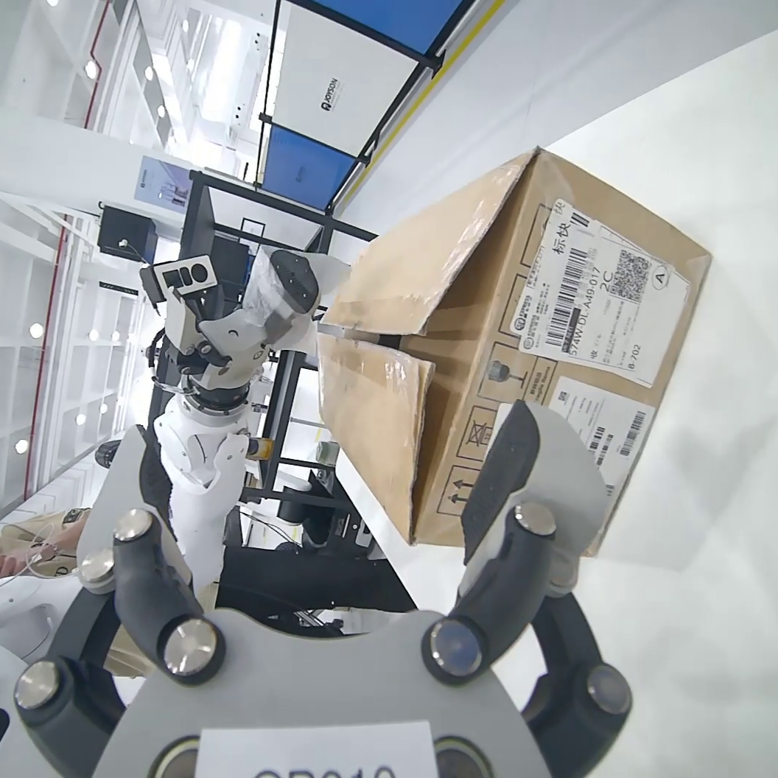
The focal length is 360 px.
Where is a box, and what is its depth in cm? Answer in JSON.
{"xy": [535, 284], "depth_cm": 20.2}
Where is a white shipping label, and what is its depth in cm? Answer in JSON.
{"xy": [601, 303], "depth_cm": 21.6}
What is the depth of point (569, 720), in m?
0.06
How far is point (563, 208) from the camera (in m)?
0.19
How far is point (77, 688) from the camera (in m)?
0.06
